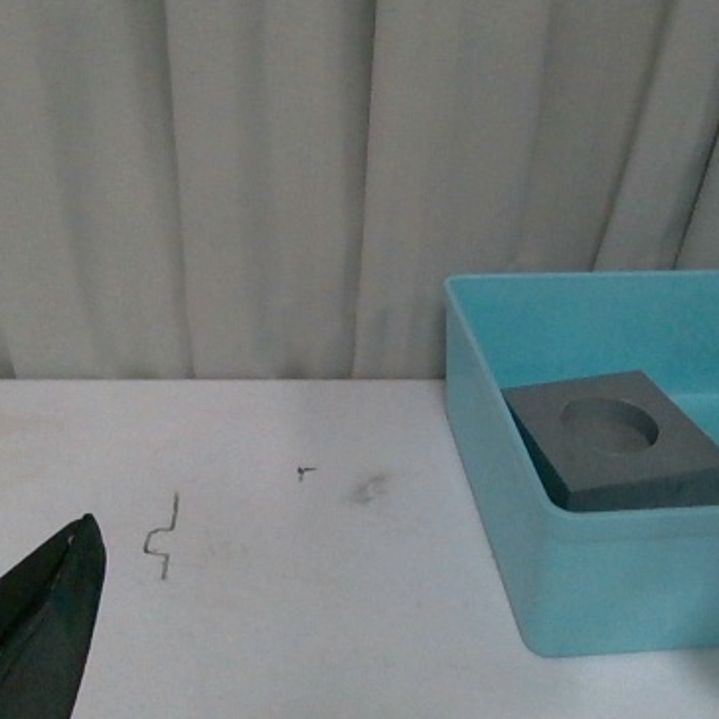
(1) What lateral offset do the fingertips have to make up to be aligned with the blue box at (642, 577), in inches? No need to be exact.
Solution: 5 inches right, roughly.
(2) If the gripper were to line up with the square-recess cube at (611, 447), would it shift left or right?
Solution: Easy: right.
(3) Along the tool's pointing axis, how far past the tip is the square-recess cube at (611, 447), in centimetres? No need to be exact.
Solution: 26 centimetres more.
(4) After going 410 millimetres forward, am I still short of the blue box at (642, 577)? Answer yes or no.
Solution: No
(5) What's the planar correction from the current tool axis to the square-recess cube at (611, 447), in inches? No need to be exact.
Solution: The gripper should go 5 inches right and 7 inches down.
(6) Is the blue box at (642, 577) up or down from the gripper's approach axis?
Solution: To aim directly at the blue box at (642, 577), the end effector must shift, in its own frame, down.
